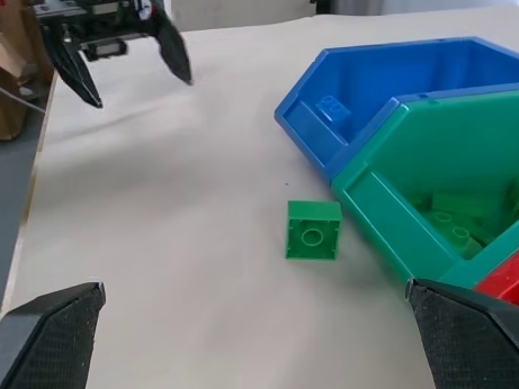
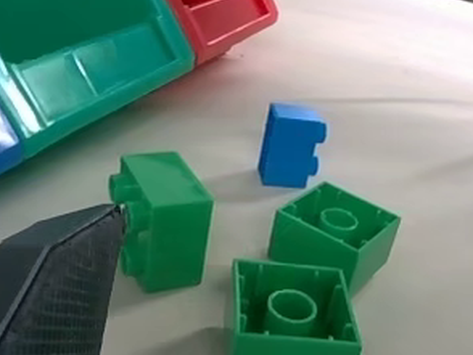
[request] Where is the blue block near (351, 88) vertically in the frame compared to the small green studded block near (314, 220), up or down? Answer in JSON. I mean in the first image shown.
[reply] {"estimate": "up"}
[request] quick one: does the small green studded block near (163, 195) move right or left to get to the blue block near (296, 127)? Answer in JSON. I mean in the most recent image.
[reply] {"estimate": "right"}
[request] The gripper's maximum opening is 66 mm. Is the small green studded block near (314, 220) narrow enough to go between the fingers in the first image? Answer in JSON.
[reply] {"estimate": true}
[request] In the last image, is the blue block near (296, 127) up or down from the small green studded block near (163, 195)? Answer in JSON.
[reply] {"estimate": "up"}
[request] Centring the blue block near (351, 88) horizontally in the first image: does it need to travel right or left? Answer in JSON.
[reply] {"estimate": "left"}
